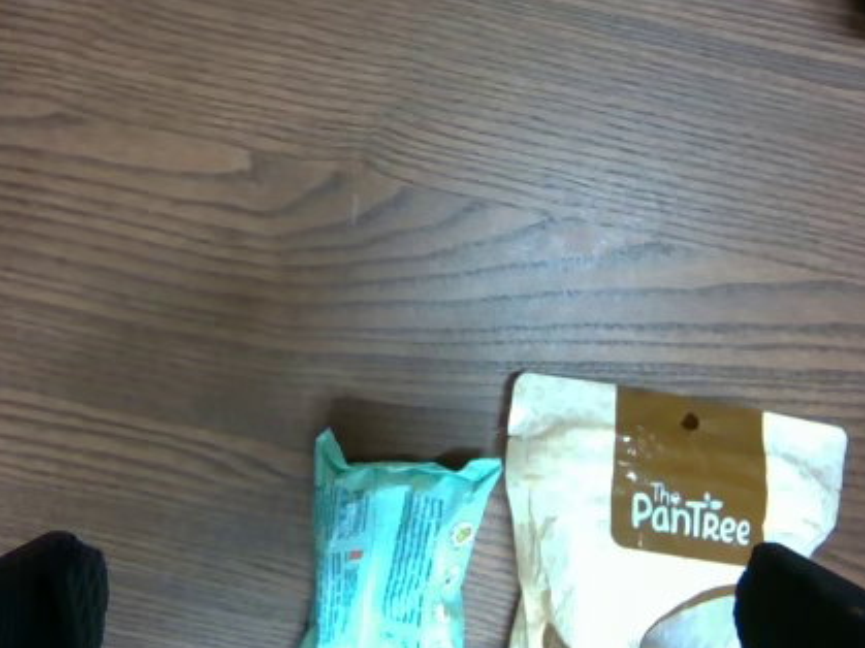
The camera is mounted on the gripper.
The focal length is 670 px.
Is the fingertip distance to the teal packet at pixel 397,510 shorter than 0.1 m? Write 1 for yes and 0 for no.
0
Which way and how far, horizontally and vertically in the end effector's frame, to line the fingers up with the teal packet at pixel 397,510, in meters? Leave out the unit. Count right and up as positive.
[-0.007, -0.107]
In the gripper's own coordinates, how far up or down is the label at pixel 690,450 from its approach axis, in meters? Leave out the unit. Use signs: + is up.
-0.094
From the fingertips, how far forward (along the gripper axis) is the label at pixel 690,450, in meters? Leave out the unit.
0.160
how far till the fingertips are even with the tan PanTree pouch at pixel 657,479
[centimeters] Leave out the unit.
14.9
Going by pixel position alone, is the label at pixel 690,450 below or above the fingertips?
above
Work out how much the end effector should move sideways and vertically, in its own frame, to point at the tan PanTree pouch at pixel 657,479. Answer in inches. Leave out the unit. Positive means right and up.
[3.9, -4.0]
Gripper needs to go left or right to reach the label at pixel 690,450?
right
